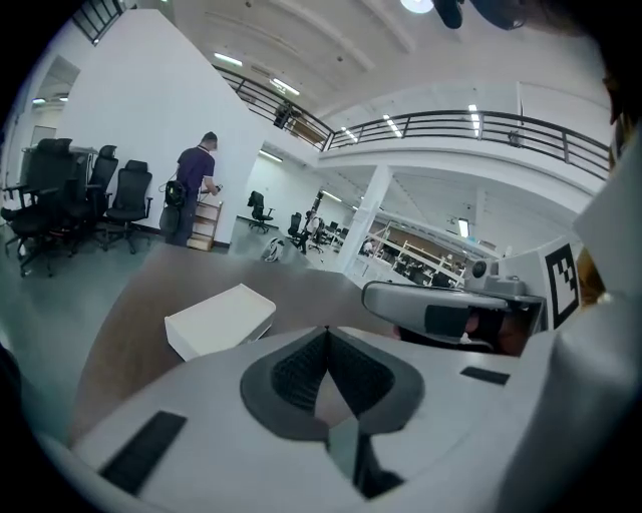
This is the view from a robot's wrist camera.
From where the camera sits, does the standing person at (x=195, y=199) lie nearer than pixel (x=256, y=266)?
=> Nope
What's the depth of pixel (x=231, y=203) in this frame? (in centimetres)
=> Pixel (x=231, y=203) sits about 218.6 cm away.
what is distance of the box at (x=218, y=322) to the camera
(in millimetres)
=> Close to 276 mm.
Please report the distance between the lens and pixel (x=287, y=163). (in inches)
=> 189.7 in, roughly.
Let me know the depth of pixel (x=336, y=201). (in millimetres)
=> Somewhere near 6253 mm.
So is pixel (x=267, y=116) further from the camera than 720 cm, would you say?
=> Nope
